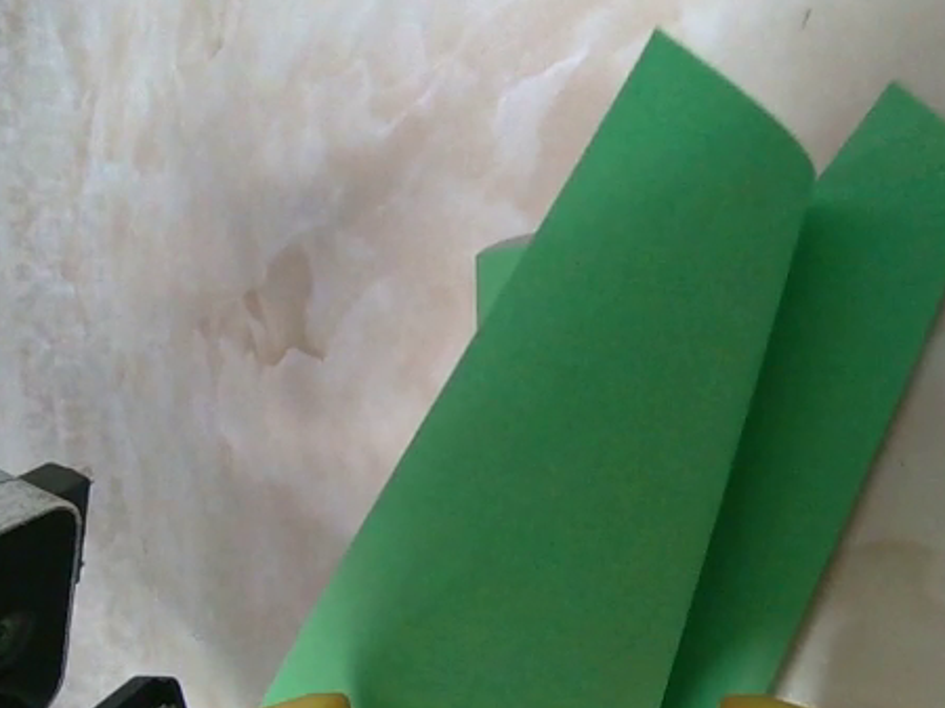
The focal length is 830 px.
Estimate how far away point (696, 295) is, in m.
0.078
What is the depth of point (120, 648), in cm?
35.1
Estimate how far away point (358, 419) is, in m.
0.175
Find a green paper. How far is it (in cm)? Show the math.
Position in the image: (496, 625)
Edges: (408, 449), (708, 540)
Apparent size = √((708 − 408)² + (540 − 449)²) = 313 px
Real size ≈ 3.2 cm
Distance from the camera = focal length × real size / apparent size = 830 × 3.2 / 313 = 8.5 cm
